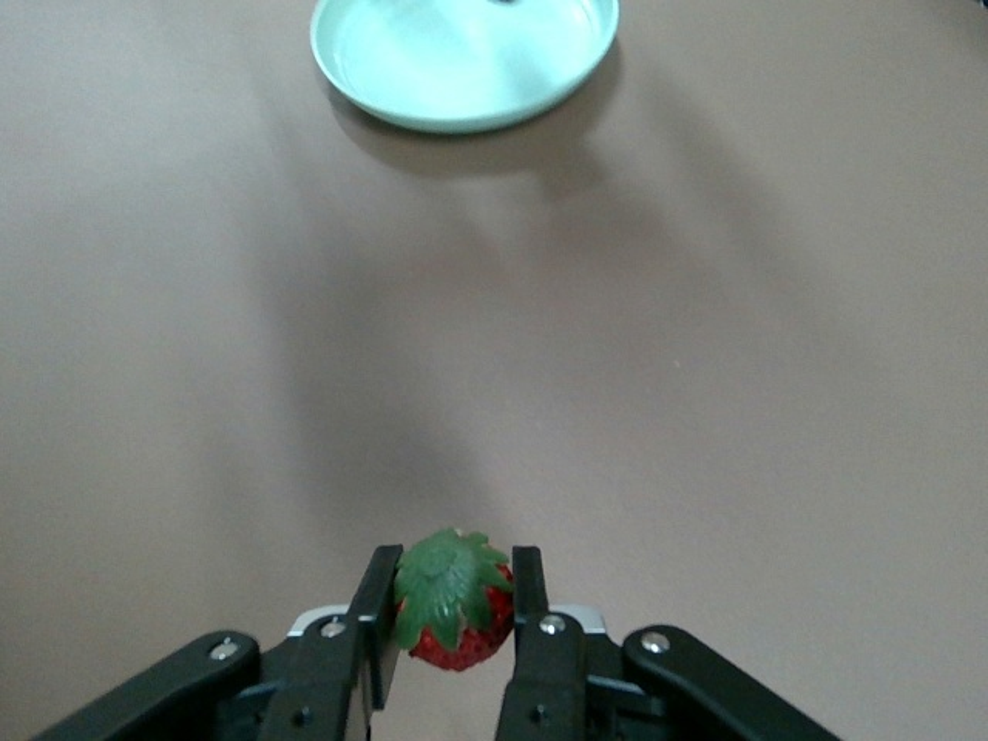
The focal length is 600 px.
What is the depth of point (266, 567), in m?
0.260
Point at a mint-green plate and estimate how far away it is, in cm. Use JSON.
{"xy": [463, 70], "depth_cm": 38.4}
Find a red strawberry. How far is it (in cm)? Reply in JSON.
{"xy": [453, 619], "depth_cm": 12.8}
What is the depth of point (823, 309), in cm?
29.9
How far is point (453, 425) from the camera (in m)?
0.283
